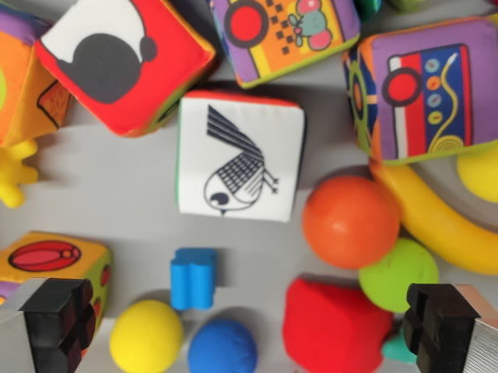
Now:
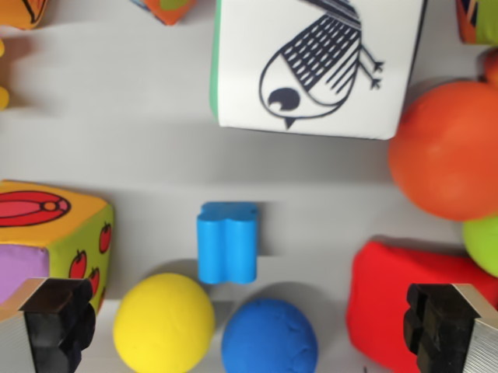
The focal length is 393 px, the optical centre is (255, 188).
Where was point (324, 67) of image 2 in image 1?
[242, 181]
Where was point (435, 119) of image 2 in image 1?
[324, 204]
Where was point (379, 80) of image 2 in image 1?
[276, 189]
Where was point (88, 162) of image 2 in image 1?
[93, 219]
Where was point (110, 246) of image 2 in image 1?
[108, 281]
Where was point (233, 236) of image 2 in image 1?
[194, 276]
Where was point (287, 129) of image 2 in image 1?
[222, 215]
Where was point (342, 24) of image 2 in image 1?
[252, 158]
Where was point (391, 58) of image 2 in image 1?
[283, 176]
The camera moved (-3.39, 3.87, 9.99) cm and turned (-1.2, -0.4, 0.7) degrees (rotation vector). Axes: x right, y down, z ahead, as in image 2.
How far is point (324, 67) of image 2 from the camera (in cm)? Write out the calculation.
Same point in image 1: (242, 181)
Lens distortion: small
Corrected for the turn = (242, 181) rotated by (1.2, 0.4, -0.7) degrees = (245, 173)
Parallax in y = 173 − 67 = 106 px
Pixels from centre = 173 − 188 = -15 px
Depth = (focal length × move down − pixels from centre × move ahead) / parallax = (393 × 3.87 − (-15) × 9.99) / 106 = (1520.91 − (-149.85)) / 106 = 1670.76 / 106 = 15.8 cm
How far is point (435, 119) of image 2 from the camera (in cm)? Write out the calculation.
Same point in image 1: (324, 204)
Lens distortion: small
Corrected for the turn = (324, 204) rotated by (1.2, 0.4, -0.7) degrees = (327, 195)
Parallax in x = 327 − 435 = -108 px
Pixels from centre = 327 − 255 = 72 px
Depth = (focal length × move right − pixels from centre × move ahead) / parallax = (393 × (-3.39) − 72 × 9.99) / (-108) = (-1332.27 − 719.28) / (-108) = -2051.55 / (-108) = 19.0 cm
